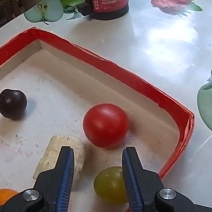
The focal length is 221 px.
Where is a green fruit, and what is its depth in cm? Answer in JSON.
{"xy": [111, 185], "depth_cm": 12.9}
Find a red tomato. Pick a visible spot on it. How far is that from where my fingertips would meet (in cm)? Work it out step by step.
Where the fingertips would meet: at (97, 157), depth: about 12.9 cm
Red tomato: at (106, 126), depth: about 14.8 cm
Ahead = object depth - fingertip depth = 14.8 - 12.9 = 1.9 cm
Right of the fingertips: about 0.6 cm
Down from the fingertips: about -1.6 cm
Distance = sqrt(ahead^2 + right^2 + down^2) = sqrt(1.9^2 + 0.6^2 + (-1.6)^2) = 2.6 cm
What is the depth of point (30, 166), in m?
0.165
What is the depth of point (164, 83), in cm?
19.6
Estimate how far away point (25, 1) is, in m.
1.795
